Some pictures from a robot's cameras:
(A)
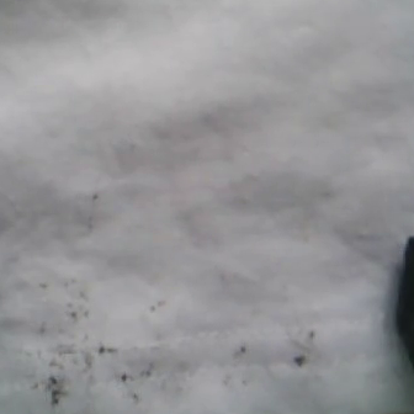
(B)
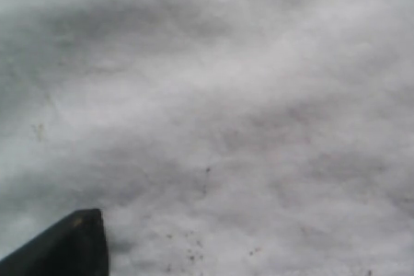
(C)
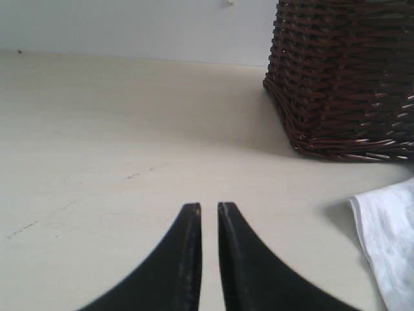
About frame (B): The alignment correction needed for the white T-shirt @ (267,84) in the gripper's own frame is 0.00 m to the left and 0.04 m up.
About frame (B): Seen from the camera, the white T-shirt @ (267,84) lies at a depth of 0.12 m.
